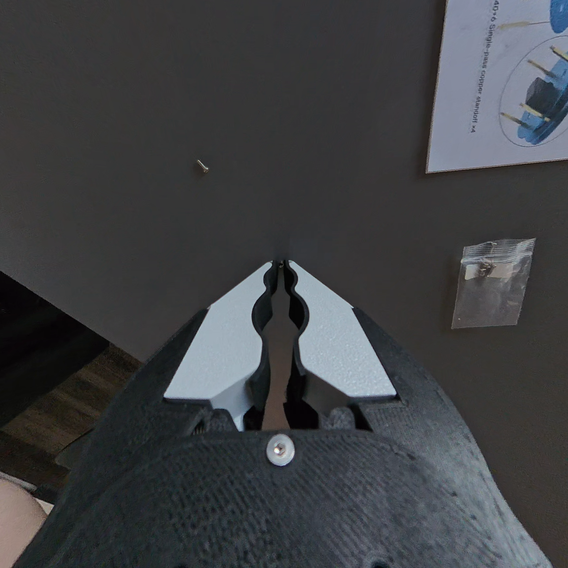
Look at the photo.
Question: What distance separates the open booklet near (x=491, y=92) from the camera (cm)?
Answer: approximately 12.2 cm

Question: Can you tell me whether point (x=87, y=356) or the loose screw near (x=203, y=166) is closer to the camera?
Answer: the loose screw near (x=203, y=166)

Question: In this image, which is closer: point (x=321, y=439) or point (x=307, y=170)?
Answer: point (x=321, y=439)

